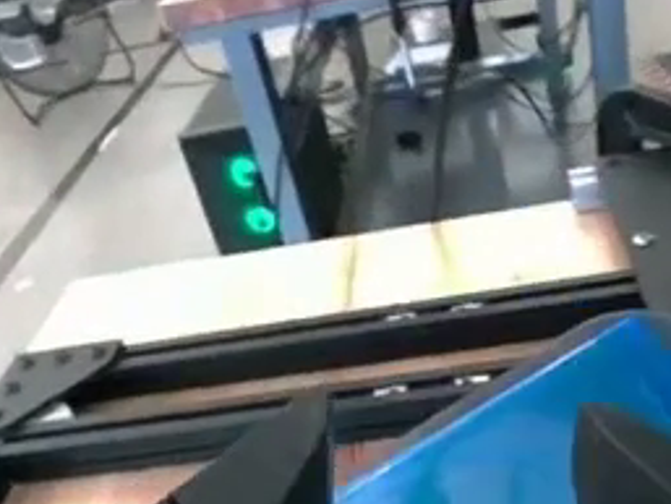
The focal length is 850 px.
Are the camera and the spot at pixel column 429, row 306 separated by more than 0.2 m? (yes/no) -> Yes
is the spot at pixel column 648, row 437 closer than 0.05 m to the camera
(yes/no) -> No
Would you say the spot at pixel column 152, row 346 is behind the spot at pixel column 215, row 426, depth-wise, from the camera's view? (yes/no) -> Yes
